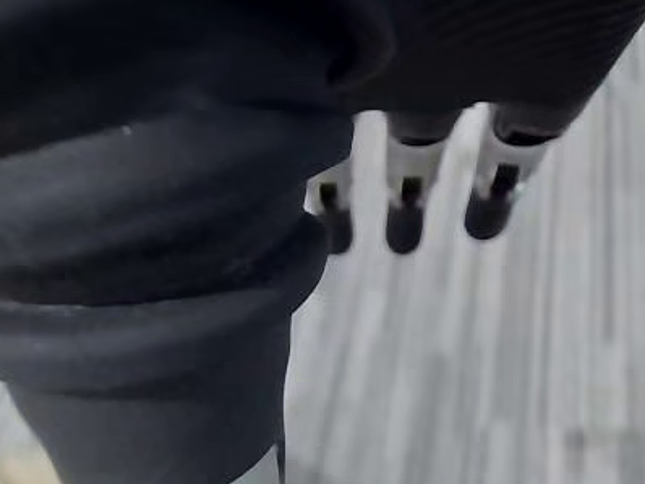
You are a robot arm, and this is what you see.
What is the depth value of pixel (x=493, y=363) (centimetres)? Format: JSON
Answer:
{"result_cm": 60.4}
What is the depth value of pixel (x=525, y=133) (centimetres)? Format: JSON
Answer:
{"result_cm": 12.1}
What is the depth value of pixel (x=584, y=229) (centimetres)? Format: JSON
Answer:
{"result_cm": 64.2}
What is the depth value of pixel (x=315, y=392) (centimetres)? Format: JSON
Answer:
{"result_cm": 70.7}
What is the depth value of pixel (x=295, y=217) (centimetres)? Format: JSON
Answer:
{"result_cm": 6.8}
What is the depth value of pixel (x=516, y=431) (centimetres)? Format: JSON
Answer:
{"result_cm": 55.1}
